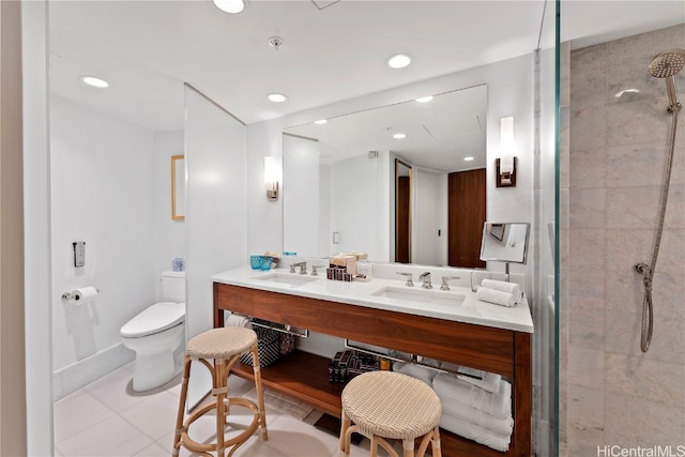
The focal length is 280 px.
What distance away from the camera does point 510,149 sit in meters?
1.55

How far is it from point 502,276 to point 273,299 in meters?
1.38

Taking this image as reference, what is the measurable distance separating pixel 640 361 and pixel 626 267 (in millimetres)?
439

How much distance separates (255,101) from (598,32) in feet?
6.57

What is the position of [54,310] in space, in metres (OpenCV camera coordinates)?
(-2.12, 0.60, 2.04)

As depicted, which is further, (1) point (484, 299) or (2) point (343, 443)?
(1) point (484, 299)

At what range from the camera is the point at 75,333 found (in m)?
2.13

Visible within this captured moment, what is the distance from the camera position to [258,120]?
2.45m

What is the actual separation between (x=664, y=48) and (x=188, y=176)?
2.57m

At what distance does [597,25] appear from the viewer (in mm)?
1248

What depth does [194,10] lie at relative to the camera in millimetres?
1207

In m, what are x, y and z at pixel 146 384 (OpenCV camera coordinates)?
(-1.44, 1.15, 2.04)

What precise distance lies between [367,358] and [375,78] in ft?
6.08

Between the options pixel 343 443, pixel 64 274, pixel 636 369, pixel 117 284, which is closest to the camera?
pixel 343 443

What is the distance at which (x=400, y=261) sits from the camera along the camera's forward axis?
192cm

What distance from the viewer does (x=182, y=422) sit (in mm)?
1418

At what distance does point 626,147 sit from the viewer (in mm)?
1305

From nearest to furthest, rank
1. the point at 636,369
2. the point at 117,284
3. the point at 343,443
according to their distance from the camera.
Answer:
the point at 343,443 < the point at 636,369 < the point at 117,284

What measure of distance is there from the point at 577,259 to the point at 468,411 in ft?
3.04

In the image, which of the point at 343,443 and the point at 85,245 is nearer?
the point at 343,443

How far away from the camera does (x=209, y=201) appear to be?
2.04 m

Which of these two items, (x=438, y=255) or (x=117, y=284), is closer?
(x=438, y=255)

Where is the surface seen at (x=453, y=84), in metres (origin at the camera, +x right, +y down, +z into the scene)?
(0.68, -0.89, 1.71)
